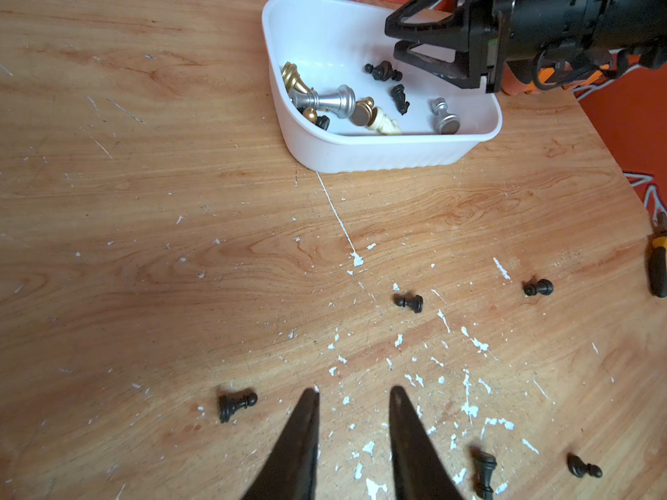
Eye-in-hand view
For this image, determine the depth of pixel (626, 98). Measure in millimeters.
Its depth is about 489 millimeters.
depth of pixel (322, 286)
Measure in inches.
Depth: 9.6 inches.
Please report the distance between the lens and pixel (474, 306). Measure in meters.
That's 0.279 meters.
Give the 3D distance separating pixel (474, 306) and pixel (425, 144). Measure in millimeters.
Looks like 159 millimeters.
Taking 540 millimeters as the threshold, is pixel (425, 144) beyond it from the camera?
no
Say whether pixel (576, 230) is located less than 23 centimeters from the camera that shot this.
no
